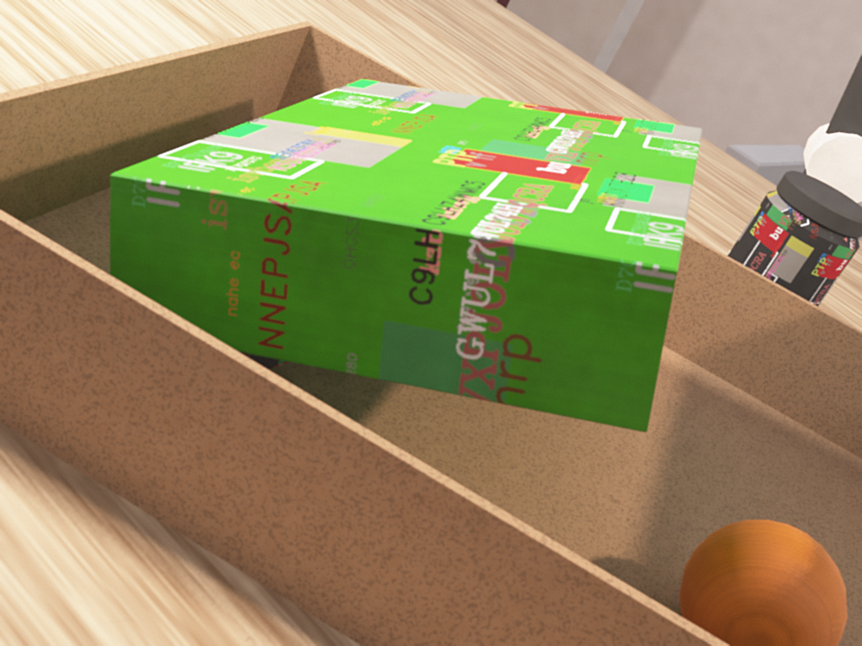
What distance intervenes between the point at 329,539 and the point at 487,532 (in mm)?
57

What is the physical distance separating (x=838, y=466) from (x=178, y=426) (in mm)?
465

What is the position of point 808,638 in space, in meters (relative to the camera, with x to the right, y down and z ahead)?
(0.146, 0.122, 0.439)

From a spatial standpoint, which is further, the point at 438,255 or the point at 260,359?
the point at 260,359

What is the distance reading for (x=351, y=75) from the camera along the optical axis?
74.7 centimetres

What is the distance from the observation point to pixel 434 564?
37.8cm

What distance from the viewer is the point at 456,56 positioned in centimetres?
116.0

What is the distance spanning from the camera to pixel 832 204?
747mm

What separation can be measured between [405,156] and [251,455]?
157 mm

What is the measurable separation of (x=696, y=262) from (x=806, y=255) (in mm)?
87

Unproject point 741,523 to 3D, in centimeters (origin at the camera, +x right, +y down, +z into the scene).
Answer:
(12.8, 8.3, 46.9)

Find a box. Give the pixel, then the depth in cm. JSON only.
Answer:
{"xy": [425, 244], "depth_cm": 38.2}

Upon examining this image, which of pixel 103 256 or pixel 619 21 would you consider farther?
pixel 619 21

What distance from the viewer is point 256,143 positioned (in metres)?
0.475

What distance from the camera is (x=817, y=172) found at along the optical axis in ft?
2.701

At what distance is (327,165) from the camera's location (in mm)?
450

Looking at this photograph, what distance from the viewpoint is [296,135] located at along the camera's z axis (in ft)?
1.633

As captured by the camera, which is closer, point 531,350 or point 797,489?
point 531,350
